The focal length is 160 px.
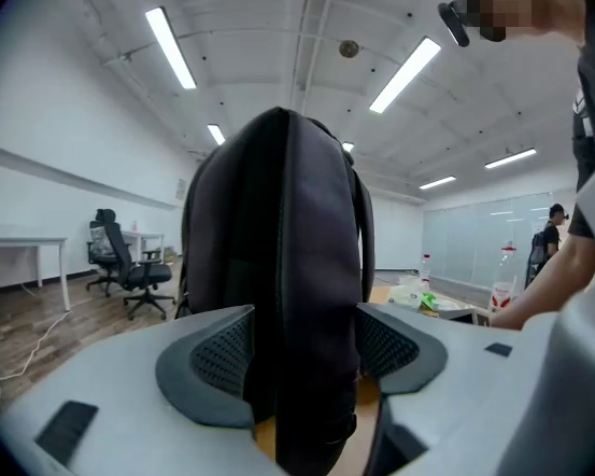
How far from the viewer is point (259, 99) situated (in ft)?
8.127

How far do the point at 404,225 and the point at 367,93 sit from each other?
455.3 cm

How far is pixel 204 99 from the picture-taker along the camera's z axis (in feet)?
7.557

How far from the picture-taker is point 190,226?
0.477ft

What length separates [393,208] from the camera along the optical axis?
513.0 centimetres

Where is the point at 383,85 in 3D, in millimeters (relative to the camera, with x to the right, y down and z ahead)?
(1447, -2605, 1895)

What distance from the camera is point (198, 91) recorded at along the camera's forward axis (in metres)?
2.060

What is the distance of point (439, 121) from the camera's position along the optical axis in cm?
226.8

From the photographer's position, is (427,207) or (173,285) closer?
(173,285)

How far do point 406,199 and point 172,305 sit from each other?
6.935 metres

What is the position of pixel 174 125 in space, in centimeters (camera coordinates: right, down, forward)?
(-288.6, -253.0, 278.5)

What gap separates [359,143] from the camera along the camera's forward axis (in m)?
3.816

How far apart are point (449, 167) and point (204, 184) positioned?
6.425m

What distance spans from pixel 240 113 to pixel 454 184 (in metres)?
6.511

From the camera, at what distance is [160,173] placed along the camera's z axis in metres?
3.049

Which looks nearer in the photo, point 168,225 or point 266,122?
point 266,122

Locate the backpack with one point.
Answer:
(275, 254)
